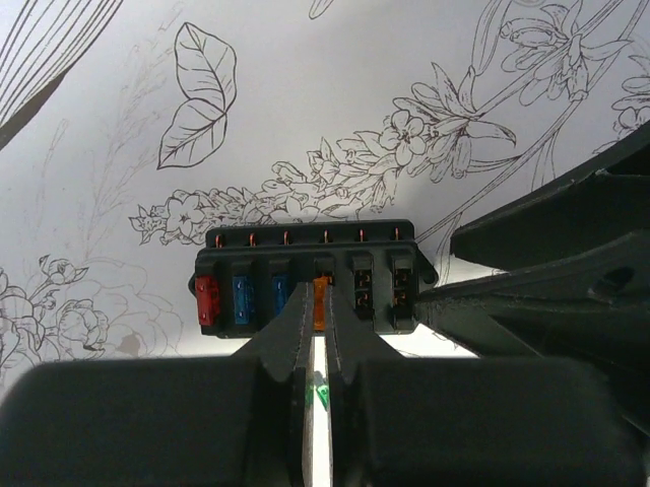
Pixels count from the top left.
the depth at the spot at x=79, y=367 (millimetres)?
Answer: 34
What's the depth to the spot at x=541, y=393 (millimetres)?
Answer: 32
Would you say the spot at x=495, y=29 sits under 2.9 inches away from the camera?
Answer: no
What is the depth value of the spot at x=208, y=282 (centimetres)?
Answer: 16.0
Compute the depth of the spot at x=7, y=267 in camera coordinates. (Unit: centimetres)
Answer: 19.9
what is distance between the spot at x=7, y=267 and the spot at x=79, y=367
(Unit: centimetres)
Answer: 21.6
